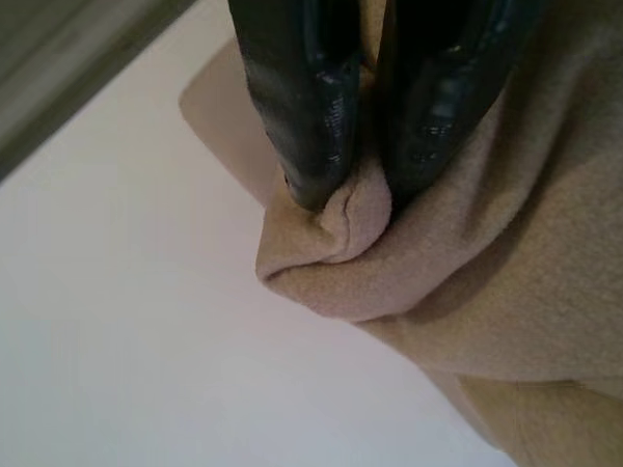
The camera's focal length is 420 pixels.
**What's the camera depth reading for the fabric at [337, 238]?**
8.0cm

**Is point [476, 257] nearer the camera than point [457, 140], or is it the reverse?**
point [457, 140]

**Tell me if point [620, 379] is beyond 5.9cm from the camera. Yes or no?**
yes

**Based on this photo, what's the distance between point [391, 130] and the fabric at [337, 238]?**
2.3cm

**how far is point [457, 140] from point [515, 430] in real life**
8.5cm

